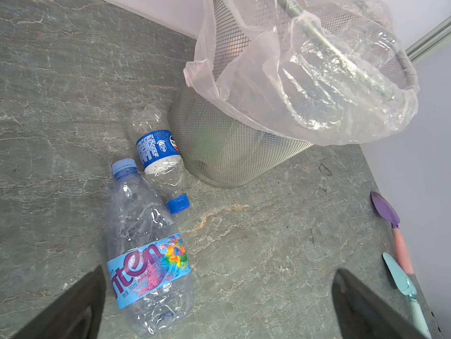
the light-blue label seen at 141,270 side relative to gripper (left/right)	Left.
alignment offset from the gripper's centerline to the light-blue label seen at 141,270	Left: 7.8 centimetres, then down: 13.8 centimetres.
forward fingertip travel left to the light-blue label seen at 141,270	11.6 centimetres.
